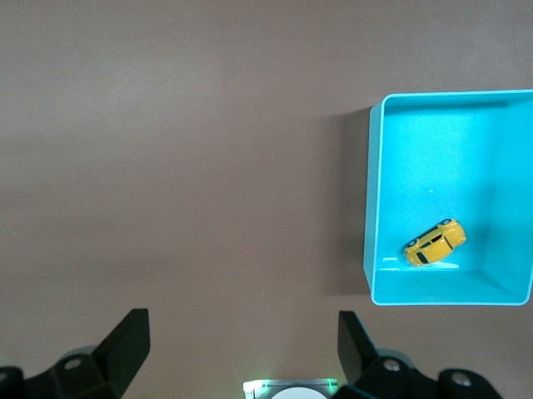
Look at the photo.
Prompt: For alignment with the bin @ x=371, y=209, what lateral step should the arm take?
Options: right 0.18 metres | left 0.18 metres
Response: right 0.18 metres

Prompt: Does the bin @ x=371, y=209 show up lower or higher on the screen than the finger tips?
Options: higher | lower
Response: higher

